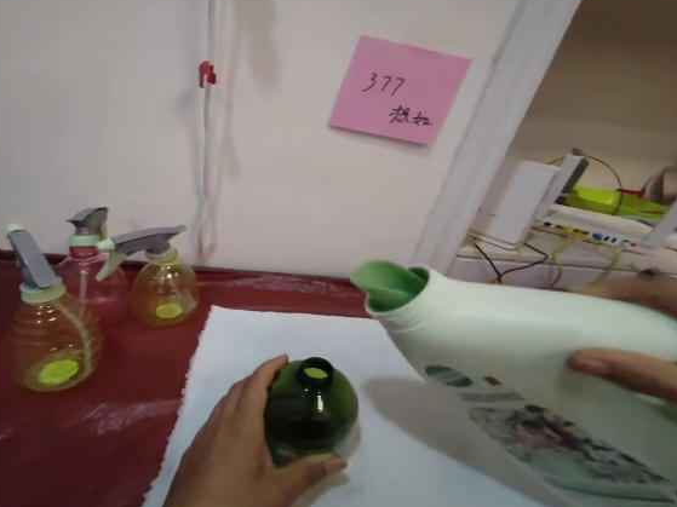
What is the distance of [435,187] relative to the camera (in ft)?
1.771

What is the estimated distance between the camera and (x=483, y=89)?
447mm

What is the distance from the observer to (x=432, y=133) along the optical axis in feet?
1.571

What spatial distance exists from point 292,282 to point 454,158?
1.097 feet

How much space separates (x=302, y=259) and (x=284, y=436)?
33.3 centimetres

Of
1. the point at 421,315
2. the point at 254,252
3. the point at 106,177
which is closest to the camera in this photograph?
the point at 421,315

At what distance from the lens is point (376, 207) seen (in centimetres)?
55.4

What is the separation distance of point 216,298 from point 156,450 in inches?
9.15

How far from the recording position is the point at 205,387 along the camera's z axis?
1.328ft

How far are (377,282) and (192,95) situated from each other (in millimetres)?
361

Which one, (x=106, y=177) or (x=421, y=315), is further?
(x=106, y=177)

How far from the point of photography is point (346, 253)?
0.608 metres

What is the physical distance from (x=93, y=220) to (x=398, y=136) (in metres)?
0.392

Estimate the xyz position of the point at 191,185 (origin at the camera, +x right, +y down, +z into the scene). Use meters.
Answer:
(-0.202, -0.121, 0.491)

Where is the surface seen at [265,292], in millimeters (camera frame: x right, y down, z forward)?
(-110, 75, 573)

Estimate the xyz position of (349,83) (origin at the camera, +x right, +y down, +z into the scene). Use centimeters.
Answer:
(1.4, -26.8, 42.4)

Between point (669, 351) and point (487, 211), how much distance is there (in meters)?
0.465

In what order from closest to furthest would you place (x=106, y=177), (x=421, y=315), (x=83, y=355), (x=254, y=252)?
(x=421, y=315)
(x=83, y=355)
(x=106, y=177)
(x=254, y=252)

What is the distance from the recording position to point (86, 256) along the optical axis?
1.348ft

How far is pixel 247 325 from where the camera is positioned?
49.9cm

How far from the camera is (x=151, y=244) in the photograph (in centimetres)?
39.2
